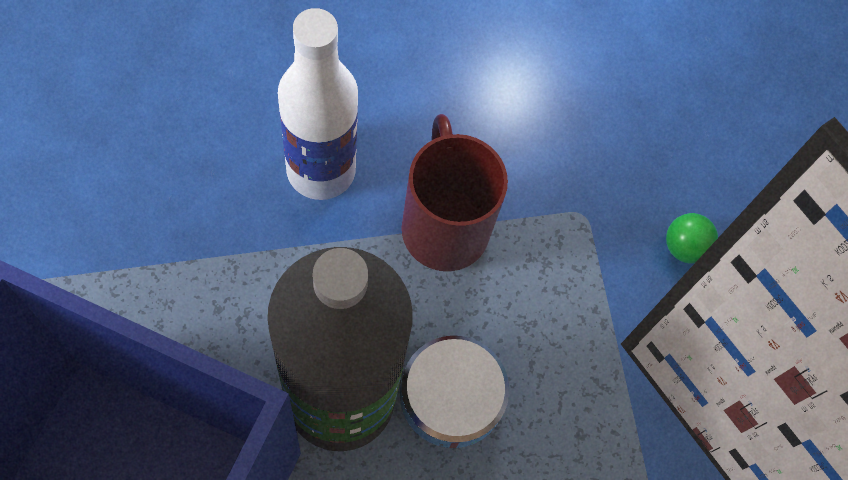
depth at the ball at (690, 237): 0.91m
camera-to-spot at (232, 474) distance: 0.65m
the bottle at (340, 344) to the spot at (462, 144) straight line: 0.28m
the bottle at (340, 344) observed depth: 0.63m
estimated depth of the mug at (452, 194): 0.95m
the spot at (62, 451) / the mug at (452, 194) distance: 0.38m
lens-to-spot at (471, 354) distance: 0.87m
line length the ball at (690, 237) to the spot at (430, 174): 0.22m
